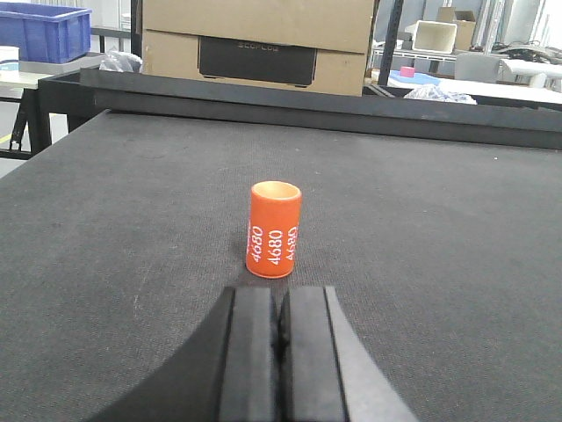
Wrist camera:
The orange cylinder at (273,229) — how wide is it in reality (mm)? 46 mm
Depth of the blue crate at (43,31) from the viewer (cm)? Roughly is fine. 131 cm
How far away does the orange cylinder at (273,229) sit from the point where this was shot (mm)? 376 mm
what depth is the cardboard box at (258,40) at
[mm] 869 mm
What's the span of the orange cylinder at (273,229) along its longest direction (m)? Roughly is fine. 0.09 m
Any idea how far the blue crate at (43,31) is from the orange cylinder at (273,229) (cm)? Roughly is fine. 127 cm
